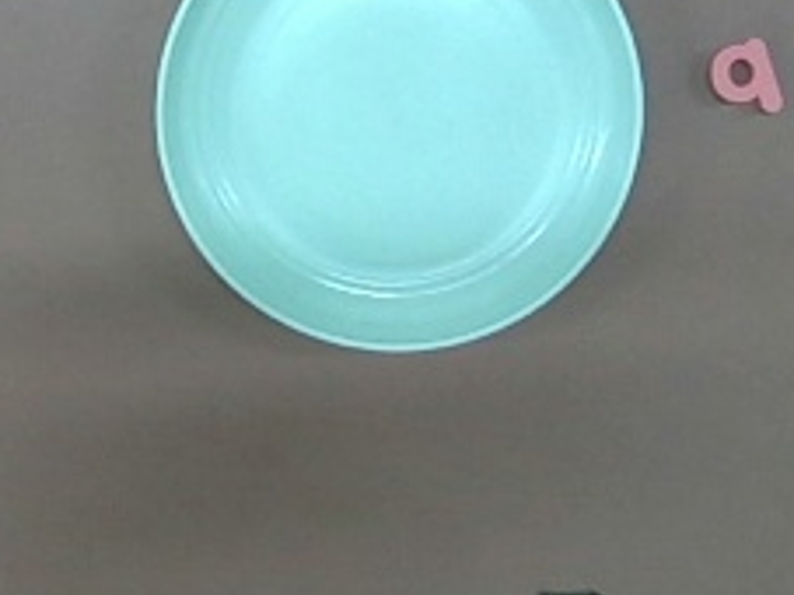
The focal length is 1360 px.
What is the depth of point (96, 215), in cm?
58.7
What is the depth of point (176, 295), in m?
0.589
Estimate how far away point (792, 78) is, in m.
0.563
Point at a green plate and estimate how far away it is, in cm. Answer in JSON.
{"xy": [403, 68], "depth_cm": 56.5}
